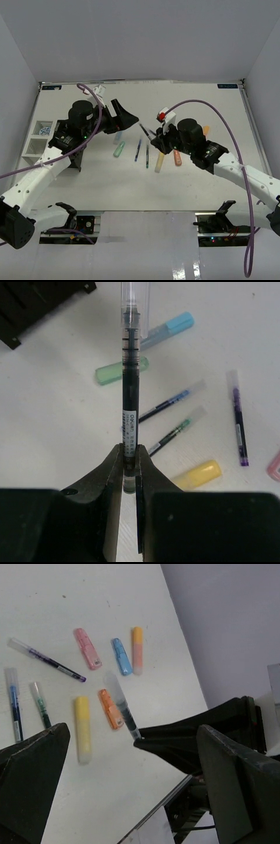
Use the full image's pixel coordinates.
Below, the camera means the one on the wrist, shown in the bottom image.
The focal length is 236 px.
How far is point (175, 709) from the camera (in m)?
0.643
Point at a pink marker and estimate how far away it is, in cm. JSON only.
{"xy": [88, 648], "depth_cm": 46.1}
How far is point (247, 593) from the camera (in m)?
0.647
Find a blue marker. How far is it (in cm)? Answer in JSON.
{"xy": [122, 656], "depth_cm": 52.1}
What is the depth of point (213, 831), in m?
0.676
